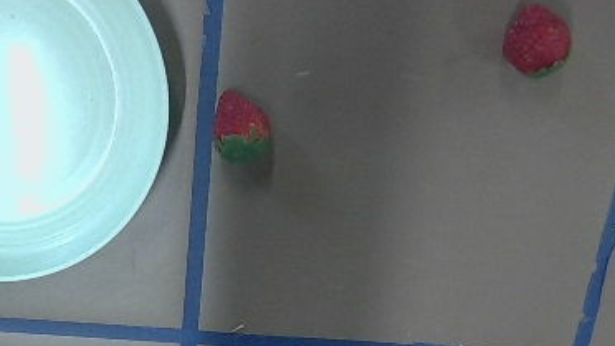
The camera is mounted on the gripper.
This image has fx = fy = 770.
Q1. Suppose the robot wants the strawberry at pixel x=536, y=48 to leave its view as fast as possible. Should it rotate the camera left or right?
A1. Left.

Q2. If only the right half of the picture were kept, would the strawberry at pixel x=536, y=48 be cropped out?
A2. No.

